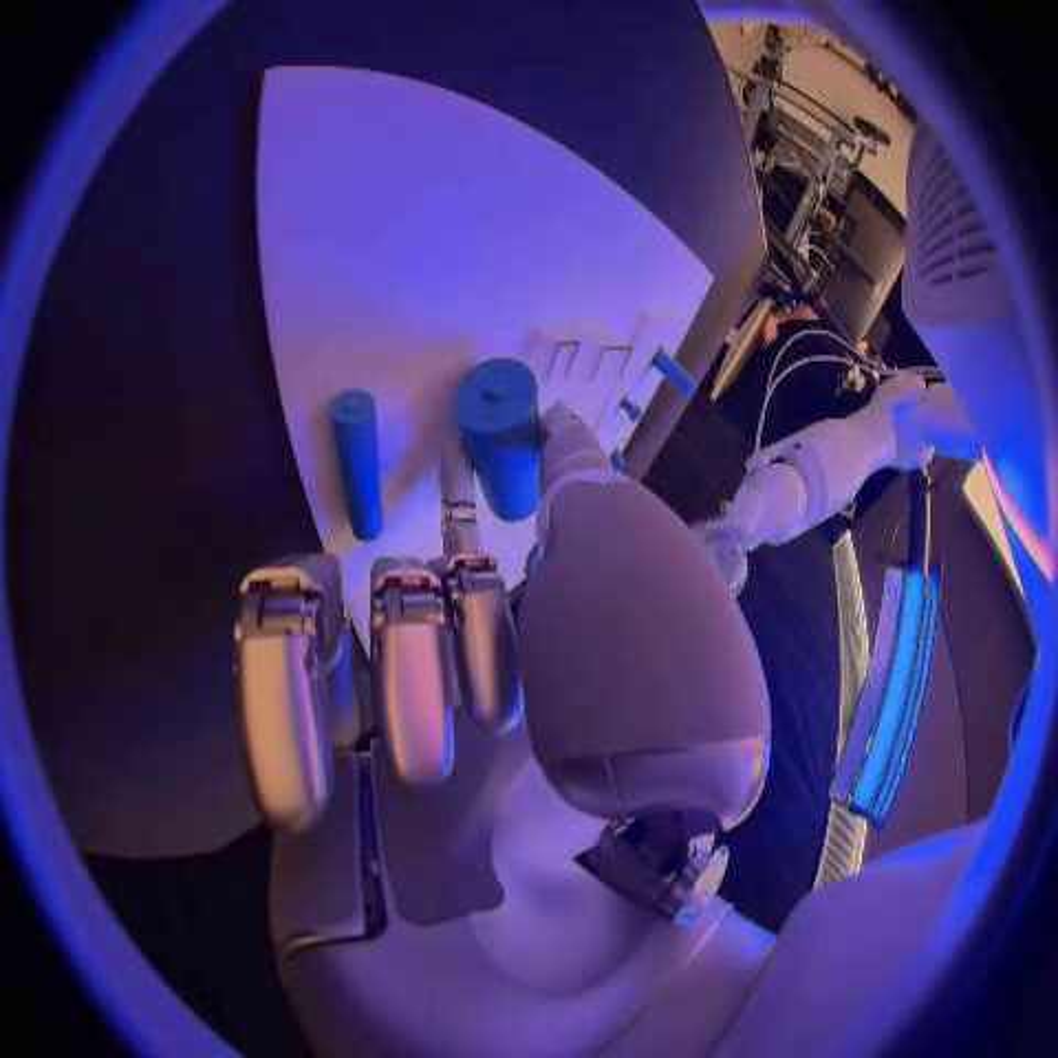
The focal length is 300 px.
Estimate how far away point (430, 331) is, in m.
0.095
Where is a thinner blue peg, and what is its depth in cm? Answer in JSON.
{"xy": [353, 461], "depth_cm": 8.6}
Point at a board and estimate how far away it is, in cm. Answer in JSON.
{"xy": [441, 221], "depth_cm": 7.1}
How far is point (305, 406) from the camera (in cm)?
7.7
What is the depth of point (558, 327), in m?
0.141
